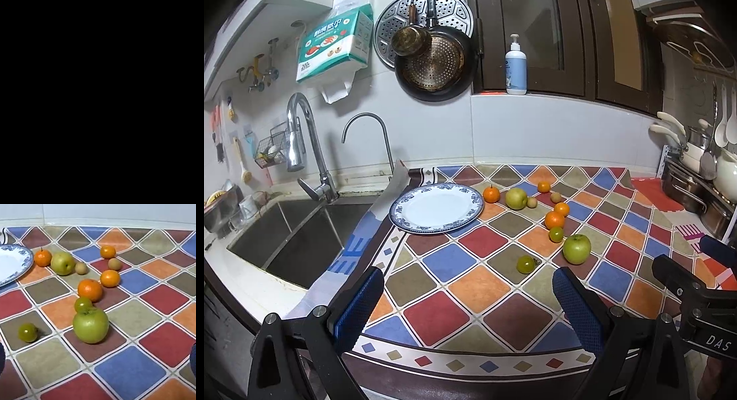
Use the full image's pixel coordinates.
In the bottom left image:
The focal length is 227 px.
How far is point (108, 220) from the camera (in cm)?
59.9
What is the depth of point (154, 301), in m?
0.389
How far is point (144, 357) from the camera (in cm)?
28.6
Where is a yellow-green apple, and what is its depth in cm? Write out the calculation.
Pixel: (63, 263)
Edge pixels: (50, 261), (75, 266)
Size in pixels = √((75 − 50)² + (266 − 261)²) = 25 px
Physical size ≈ 5.2 cm
Distance from the camera = focal length × physical size ÷ size in pixels = 227 × 5.2 ÷ 25 = 47.2 cm
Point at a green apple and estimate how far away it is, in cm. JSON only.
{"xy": [90, 324], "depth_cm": 29.2}
